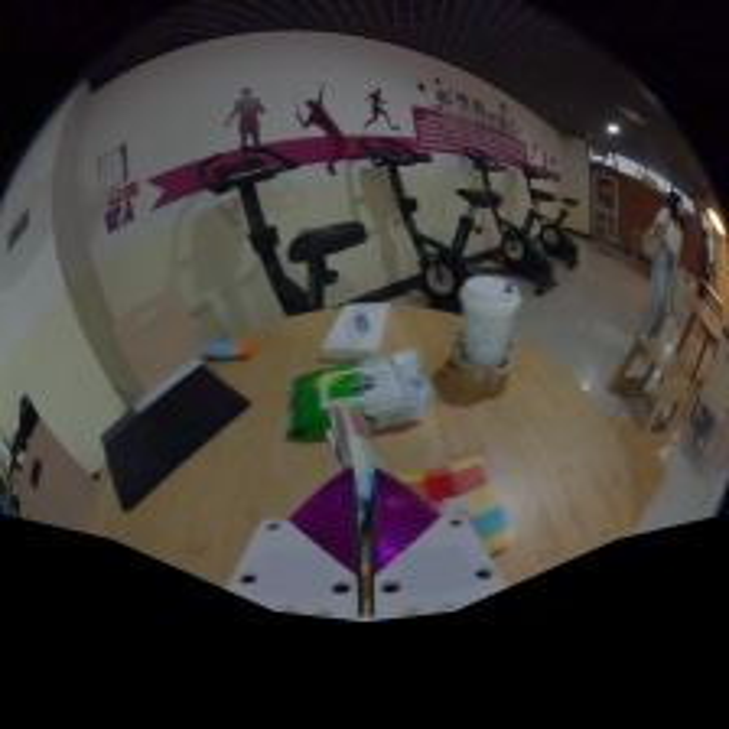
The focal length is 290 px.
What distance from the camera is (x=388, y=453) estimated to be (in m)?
0.361

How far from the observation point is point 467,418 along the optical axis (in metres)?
0.391

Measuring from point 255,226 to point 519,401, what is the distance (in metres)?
1.453

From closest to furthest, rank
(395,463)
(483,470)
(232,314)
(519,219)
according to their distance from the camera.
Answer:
(483,470), (395,463), (232,314), (519,219)

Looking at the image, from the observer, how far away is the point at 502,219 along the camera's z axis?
261.9 cm

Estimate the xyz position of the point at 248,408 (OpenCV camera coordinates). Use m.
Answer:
(-0.200, 0.078, 0.460)

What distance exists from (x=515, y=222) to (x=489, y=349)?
4222mm

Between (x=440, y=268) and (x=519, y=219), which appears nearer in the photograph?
(x=440, y=268)

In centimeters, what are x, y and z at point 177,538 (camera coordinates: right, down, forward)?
(-25.2, 23.5, 25.9)

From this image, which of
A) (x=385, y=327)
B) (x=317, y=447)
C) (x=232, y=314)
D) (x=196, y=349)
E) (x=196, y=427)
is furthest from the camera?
(x=232, y=314)

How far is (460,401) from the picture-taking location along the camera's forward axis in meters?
0.417

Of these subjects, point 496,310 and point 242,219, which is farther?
point 242,219

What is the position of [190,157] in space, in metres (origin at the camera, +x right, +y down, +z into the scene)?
(-1.074, -1.264, 1.119)

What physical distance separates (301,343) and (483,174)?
299.8 centimetres

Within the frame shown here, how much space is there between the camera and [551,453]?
31.1cm

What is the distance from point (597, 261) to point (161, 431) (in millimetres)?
5738

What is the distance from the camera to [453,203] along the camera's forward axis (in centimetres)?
259.6

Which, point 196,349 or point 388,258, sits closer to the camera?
point 196,349

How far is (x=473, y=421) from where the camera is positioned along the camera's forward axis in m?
0.383

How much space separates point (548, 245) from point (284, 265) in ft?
12.617

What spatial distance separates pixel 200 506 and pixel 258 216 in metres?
1.424

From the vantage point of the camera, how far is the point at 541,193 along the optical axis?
79.61 inches

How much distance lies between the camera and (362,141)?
1.636 metres
